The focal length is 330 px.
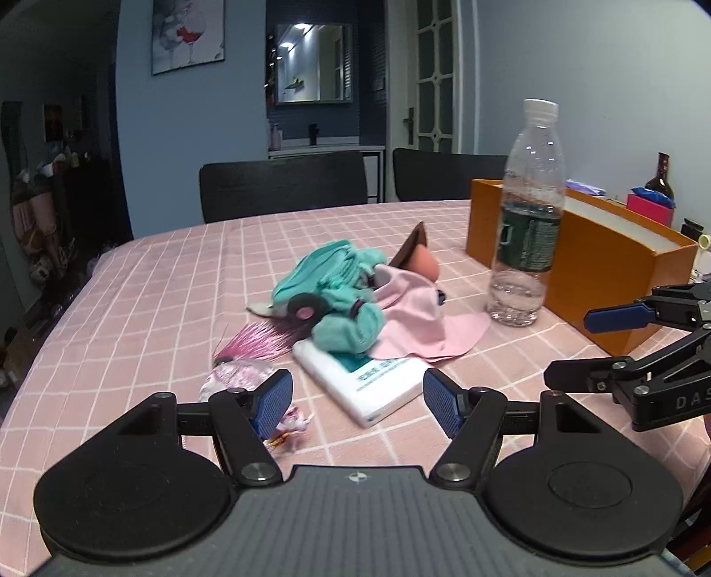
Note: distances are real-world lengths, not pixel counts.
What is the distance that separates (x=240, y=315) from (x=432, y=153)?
2.630 feet

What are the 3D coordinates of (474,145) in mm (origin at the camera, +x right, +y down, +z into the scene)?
(517, -674, 1319)

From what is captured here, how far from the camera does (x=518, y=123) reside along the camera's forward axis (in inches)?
41.65

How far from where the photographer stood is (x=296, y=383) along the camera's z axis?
255mm

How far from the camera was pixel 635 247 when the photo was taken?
8.57 inches

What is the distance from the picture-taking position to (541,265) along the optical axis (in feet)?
0.91

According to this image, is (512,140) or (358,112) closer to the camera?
(512,140)

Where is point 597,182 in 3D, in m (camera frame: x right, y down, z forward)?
(0.748, -0.357, 0.801)

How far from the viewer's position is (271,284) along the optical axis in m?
0.41

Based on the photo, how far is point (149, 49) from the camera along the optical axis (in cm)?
123.5

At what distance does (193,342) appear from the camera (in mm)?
298

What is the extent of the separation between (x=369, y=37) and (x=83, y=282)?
3045 millimetres

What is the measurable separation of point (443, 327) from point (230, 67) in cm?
198.1

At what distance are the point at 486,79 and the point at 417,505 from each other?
1.54 metres

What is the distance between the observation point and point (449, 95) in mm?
1530

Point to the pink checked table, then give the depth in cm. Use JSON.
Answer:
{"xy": [133, 311], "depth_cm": 35.3}

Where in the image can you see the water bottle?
[529,213]

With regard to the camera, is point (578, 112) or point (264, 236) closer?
point (264, 236)

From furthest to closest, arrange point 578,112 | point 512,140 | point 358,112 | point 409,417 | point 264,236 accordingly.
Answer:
point 358,112 > point 512,140 > point 578,112 > point 264,236 > point 409,417
